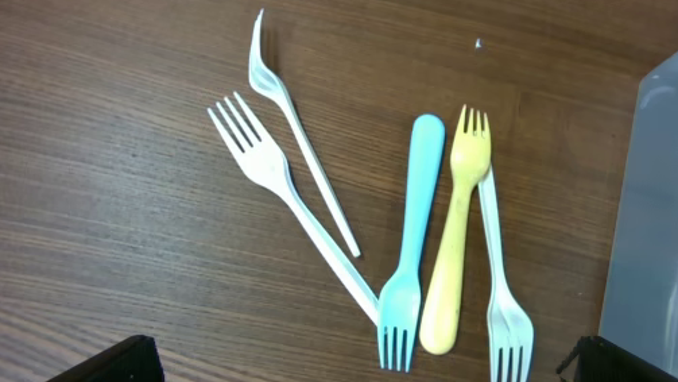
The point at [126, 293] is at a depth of 10.1 in.
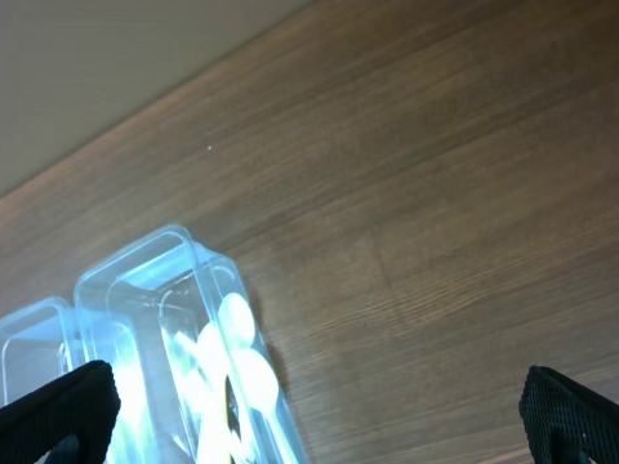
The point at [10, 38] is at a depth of 16.3 in.
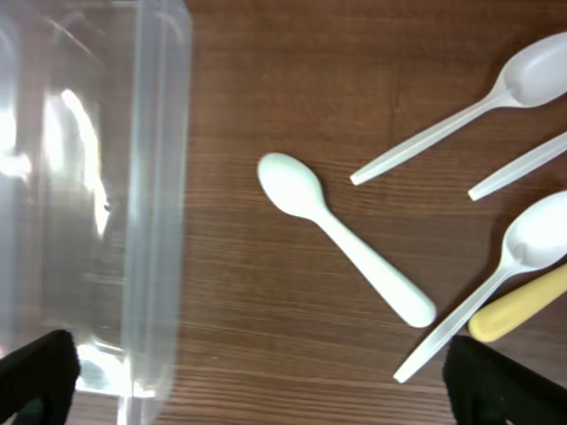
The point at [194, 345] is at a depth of 10.9 in.
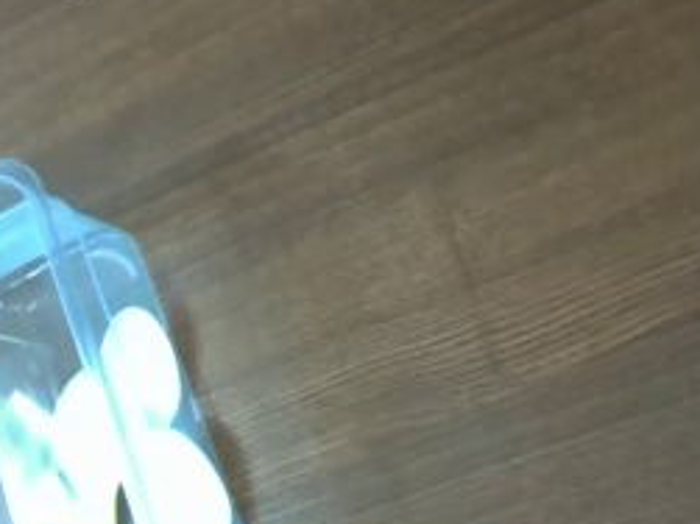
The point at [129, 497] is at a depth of 16.7 in.
